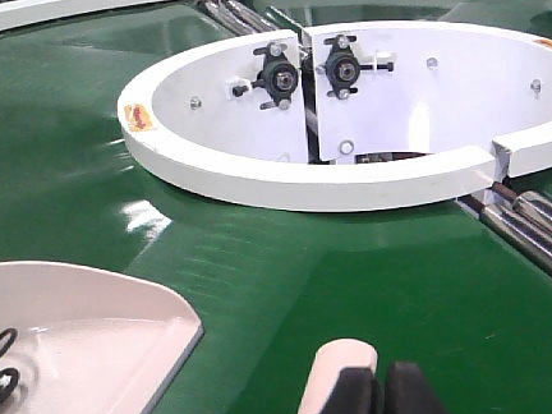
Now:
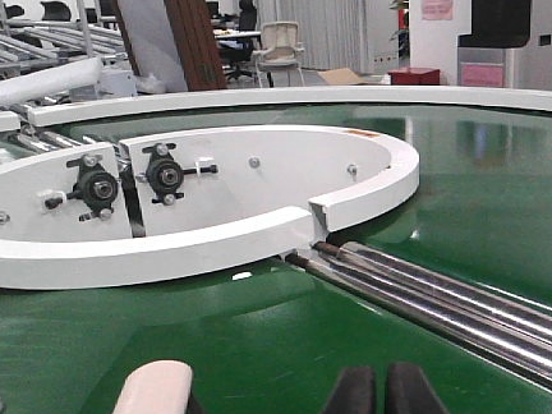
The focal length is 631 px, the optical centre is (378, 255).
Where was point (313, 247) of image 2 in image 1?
[489, 188]
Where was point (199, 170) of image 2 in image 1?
[376, 67]
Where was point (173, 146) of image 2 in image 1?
[353, 38]
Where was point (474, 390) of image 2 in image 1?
out of view
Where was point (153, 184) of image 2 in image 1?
[331, 77]
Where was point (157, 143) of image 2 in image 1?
[339, 35]
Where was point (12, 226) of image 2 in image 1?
[202, 112]
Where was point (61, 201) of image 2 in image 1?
[247, 89]
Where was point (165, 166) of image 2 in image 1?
[344, 61]
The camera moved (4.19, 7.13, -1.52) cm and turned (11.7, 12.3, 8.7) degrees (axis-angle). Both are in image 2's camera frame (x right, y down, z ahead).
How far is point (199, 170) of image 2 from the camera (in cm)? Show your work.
In image 1: (376, 67)
Lens distortion: small
With the camera's turn undone = (376, 67) rotated by (-11.7, -12.3, -8.7) degrees = (222, 210)
Parallax in y = 210 − 170 = 40 px
Pixels from centre = 210 − 255 = -45 px
Depth = (focal length × move down − pixels from centre × move ahead) / parallax = (631 × 7.13 − (-45) × (-1.52)) / 40 = (4499.03 − 68.4) / 40 = 4430.63 / 40 = 110.8 cm
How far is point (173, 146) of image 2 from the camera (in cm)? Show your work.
In image 1: (353, 38)
Lens distortion: small
With the camera's turn undone = (353, 38) rotated by (-11.7, -12.3, -8.7) degrees = (196, 186)
Parallax in y = 186 − 146 = 40 px
Pixels from centre = 186 − 255 = -69 px
Depth = (focal length × move down − pixels from centre × move ahead) / parallax = (631 × 7.13 − (-69) × (-1.52)) / 40 = (4499.03 − 104.88) / 40 = 4394.15 / 40 = 109.9 cm
